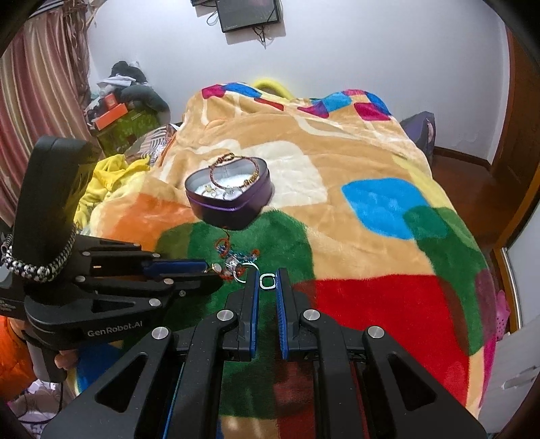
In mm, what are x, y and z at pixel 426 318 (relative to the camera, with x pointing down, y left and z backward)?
(66, -113, -100)

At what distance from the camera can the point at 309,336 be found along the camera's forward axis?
6.9 cm

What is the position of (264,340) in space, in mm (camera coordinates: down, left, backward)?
(77, -1, -122)

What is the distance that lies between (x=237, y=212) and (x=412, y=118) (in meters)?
1.480

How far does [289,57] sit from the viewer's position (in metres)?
1.061

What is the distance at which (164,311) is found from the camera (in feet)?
0.342

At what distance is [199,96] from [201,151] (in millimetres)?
442

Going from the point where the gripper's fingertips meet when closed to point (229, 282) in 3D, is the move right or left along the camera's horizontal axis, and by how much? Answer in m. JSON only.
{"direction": "left", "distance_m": 0.028}

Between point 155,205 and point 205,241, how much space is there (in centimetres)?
10.8

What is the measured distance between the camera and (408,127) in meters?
1.014

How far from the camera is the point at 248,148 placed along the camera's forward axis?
0.331m

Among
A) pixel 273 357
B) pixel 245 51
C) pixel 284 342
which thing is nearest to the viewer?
pixel 284 342

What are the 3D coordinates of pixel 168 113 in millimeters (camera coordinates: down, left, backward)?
(-996, 857, -1558)

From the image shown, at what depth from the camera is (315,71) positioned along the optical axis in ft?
3.589

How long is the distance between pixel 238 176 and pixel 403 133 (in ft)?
1.796

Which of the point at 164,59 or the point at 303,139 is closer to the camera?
the point at 303,139

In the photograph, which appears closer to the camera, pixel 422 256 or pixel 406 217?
pixel 422 256

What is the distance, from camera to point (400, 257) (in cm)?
13.9

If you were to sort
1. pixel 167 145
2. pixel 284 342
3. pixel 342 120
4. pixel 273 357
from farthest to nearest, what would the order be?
pixel 167 145 → pixel 342 120 → pixel 273 357 → pixel 284 342

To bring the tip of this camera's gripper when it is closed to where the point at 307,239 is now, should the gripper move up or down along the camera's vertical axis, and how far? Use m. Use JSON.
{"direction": "up", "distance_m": 0.023}

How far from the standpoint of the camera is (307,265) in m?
0.157

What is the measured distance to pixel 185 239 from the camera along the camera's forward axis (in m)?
0.206

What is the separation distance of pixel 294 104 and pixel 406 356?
83.8cm

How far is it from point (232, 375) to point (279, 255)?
0.331 ft

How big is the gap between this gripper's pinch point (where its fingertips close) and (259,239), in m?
0.063

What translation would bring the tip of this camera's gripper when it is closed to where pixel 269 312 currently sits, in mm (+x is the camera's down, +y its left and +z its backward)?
(25, -3, -7)

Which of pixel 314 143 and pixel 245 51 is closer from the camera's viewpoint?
pixel 314 143
